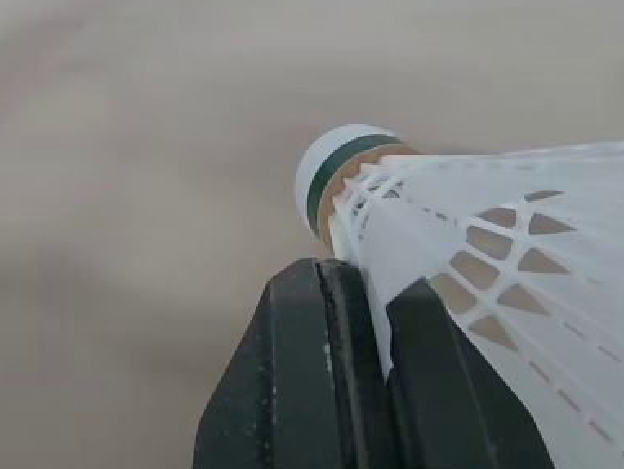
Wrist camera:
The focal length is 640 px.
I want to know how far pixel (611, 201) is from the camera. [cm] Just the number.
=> 11.1
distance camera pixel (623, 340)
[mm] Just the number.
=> 105
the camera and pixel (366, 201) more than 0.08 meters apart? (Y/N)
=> Y
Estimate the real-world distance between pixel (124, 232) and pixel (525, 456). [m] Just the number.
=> 0.133
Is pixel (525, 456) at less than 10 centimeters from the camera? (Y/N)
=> Y
